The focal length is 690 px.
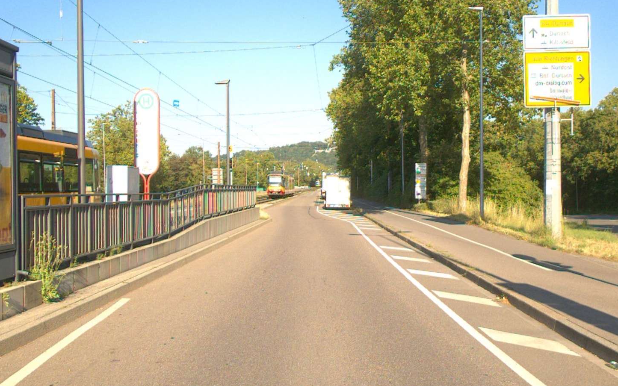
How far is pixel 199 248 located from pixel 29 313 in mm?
8661

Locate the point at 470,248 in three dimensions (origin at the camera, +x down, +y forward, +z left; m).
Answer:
(1.36, 17.55, -4.12)

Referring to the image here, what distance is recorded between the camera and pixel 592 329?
729 cm

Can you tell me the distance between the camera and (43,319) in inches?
297

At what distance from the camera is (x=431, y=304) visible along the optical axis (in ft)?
31.6

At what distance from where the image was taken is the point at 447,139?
52.4m

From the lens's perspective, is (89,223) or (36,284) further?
(89,223)

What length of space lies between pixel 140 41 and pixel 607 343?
56.2ft

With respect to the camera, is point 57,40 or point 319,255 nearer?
point 319,255

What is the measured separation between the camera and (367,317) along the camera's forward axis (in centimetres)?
852

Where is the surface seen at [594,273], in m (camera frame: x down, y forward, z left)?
(1.47, 13.08, -5.46)

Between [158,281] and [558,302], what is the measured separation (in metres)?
6.26

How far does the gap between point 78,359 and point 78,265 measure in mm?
3702

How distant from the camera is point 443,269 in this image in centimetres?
1389

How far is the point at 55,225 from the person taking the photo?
904 cm

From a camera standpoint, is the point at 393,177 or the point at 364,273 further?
the point at 393,177

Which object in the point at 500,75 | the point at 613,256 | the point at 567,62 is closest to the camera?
the point at 613,256

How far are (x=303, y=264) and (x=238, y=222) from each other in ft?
35.8

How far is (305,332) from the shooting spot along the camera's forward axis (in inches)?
300

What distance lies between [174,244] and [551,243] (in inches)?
417

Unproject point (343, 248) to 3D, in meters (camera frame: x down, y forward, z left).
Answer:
(1.44, 18.67, -0.93)

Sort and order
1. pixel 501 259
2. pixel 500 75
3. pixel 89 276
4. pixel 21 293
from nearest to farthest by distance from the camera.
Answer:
pixel 21 293
pixel 89 276
pixel 501 259
pixel 500 75

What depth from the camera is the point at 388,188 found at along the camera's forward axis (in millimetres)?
70293
